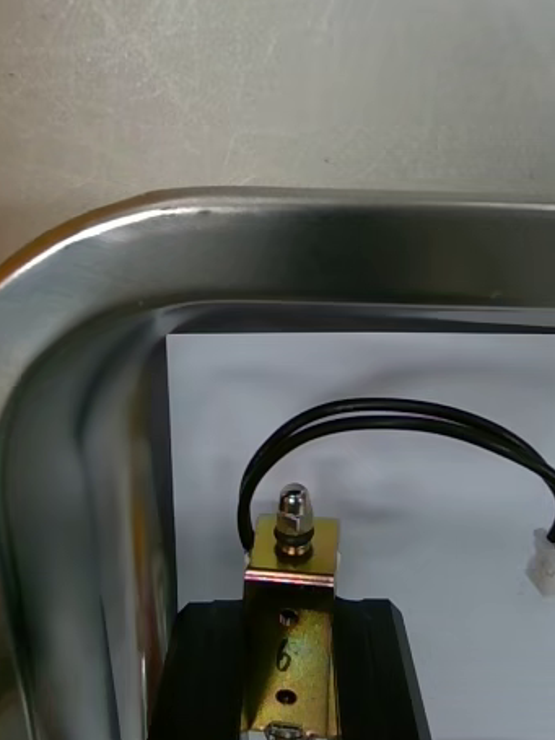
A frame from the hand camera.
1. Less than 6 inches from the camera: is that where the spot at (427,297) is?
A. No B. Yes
B. Yes
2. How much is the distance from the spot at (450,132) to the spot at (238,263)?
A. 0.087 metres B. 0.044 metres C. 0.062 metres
B. 0.044 metres
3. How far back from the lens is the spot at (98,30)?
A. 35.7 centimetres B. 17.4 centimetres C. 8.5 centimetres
C. 8.5 centimetres
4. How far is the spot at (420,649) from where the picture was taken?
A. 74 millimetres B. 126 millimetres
B. 126 millimetres
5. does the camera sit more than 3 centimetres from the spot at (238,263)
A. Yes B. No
A. Yes
